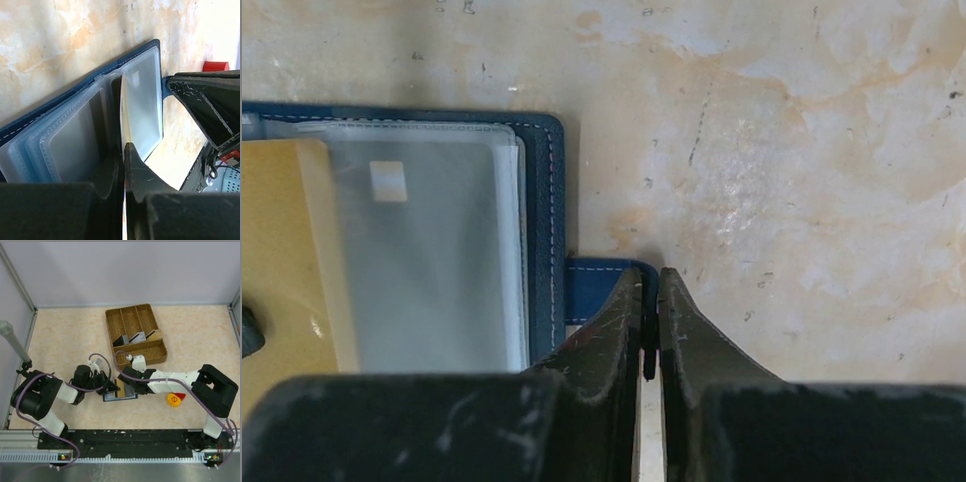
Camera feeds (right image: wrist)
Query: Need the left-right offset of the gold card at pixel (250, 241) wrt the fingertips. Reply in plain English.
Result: Just about 10.0 centimetres left.
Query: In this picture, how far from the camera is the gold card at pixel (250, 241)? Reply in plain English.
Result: It's roughly 12.2 centimetres from the lens.
